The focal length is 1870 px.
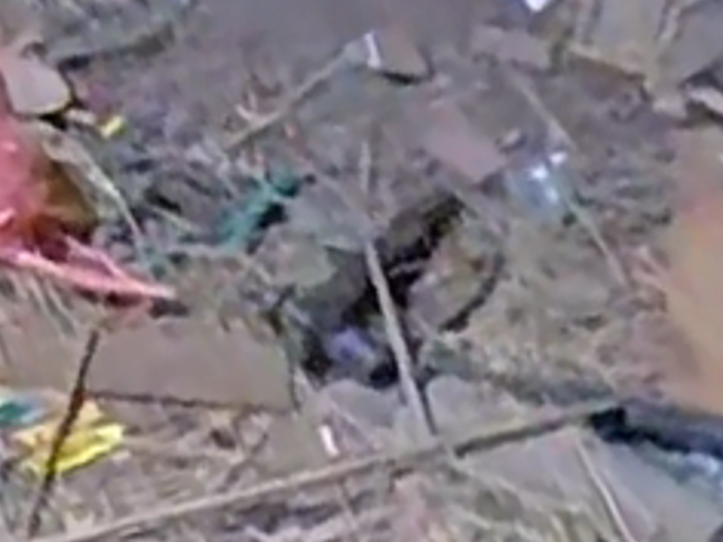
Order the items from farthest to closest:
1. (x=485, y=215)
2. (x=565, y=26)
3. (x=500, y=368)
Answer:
(x=565, y=26) → (x=485, y=215) → (x=500, y=368)

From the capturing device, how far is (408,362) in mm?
1320

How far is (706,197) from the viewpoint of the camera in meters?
1.519

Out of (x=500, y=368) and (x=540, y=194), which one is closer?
(x=500, y=368)

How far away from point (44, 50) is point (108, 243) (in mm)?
221

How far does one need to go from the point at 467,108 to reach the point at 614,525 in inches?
18.18

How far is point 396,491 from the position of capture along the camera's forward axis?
48.91 inches

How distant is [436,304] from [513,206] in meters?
0.151

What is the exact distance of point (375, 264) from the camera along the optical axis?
1381mm

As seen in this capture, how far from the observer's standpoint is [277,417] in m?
1.263

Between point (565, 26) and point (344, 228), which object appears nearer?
point (344, 228)

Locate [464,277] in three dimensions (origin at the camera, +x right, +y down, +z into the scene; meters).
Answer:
(0.077, 0.005, 1.420)

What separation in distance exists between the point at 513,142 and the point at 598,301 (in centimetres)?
18.5

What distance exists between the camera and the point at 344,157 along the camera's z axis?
59.34 inches

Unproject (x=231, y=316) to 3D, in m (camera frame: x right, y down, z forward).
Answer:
(-0.094, 0.033, 1.339)

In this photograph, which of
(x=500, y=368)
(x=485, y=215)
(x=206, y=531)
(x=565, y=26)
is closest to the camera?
(x=206, y=531)

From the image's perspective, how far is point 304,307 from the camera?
4.394 ft

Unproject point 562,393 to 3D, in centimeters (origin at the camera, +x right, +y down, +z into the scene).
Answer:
(14.2, 8.7, 133.2)

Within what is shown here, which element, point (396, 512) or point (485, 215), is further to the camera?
point (485, 215)

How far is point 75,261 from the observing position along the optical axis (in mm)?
1334

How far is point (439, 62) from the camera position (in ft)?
5.276

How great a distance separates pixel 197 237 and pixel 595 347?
12.23 inches

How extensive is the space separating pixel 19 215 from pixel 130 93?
0.225 meters
